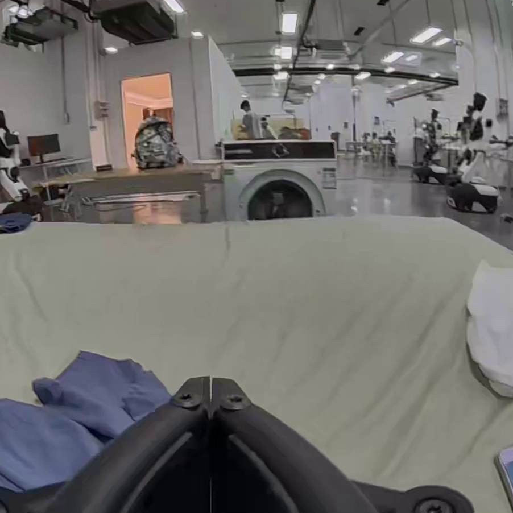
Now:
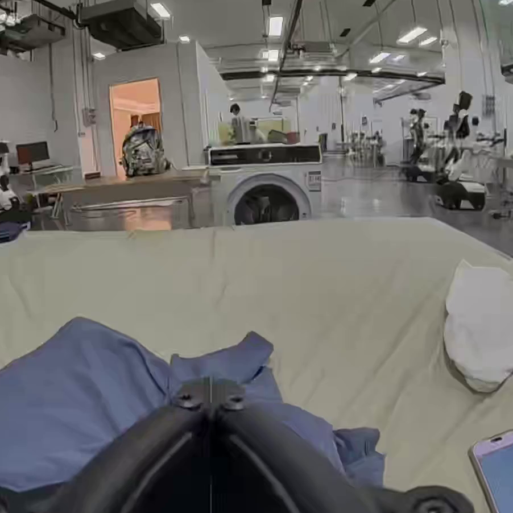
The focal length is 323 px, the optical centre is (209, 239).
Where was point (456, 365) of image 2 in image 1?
[481, 368]
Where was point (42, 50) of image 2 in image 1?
[54, 43]
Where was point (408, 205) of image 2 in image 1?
[419, 206]
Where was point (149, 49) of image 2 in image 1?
[161, 44]
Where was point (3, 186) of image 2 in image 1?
[14, 178]
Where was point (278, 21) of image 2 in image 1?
[291, 18]
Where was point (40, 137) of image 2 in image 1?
[51, 129]
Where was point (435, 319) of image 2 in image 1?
[457, 321]
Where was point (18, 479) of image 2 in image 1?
[19, 477]
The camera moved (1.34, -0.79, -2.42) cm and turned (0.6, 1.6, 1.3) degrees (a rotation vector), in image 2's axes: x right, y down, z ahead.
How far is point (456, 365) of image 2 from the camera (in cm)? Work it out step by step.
Same point in image 1: (481, 368)
Lens distortion: too large to triangulate
Depth ≈ 33.6 cm
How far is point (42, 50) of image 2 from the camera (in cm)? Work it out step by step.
Same point in image 1: (54, 43)
Lens distortion: too large to triangulate
Depth ≈ 549.7 cm
